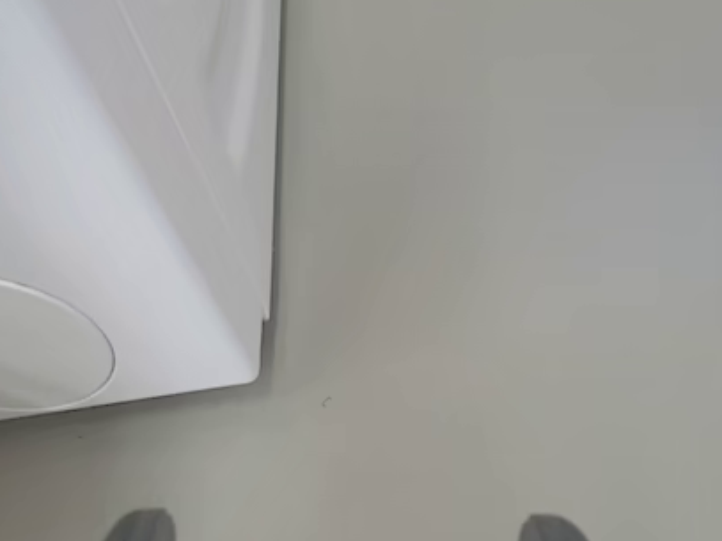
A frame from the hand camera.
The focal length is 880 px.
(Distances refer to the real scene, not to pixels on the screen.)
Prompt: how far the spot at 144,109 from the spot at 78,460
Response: About 0.204m.

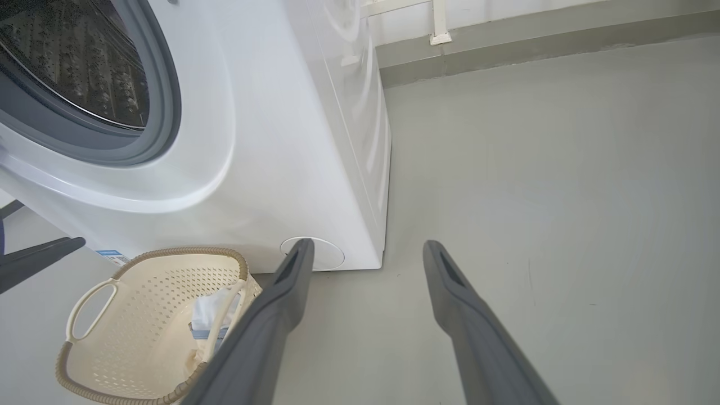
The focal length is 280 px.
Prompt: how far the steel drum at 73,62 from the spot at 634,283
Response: About 1.012m.

